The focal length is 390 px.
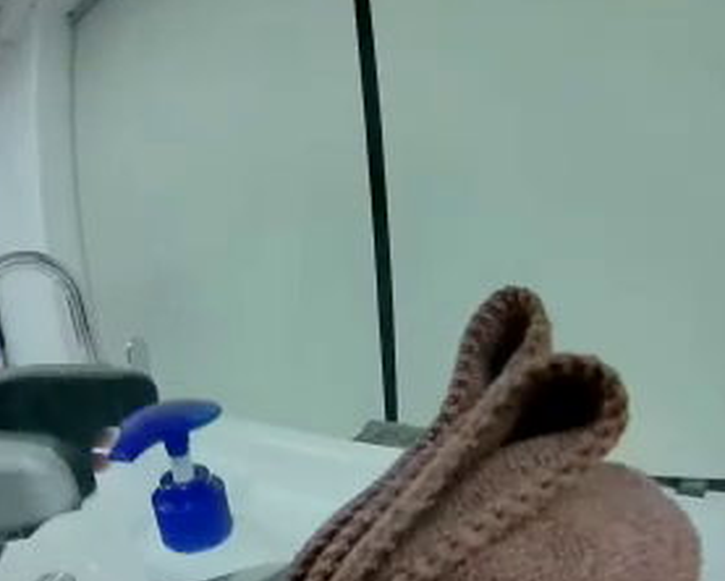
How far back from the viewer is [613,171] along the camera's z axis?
2.552ft

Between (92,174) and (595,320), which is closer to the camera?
(595,320)

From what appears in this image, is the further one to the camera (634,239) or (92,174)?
(92,174)

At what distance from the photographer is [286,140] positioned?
1170 mm

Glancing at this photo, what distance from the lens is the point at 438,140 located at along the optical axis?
3.124ft

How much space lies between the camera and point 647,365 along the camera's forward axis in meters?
0.77

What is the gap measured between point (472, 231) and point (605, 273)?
1.037ft

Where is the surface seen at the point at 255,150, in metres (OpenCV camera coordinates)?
(-0.334, -0.450, 1.234)

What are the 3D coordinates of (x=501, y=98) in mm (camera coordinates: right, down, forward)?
(314, -449, 873)

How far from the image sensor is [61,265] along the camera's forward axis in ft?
1.30

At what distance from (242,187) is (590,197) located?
1.00m

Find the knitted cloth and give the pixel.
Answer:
(485,524)

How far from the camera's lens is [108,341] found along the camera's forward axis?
186.6 centimetres

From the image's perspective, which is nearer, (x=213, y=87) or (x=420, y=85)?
(x=420, y=85)

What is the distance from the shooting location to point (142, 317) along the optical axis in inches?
65.45

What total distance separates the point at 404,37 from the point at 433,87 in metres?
0.17

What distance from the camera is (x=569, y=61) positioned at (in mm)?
792

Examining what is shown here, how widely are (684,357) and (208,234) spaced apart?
145.7 cm
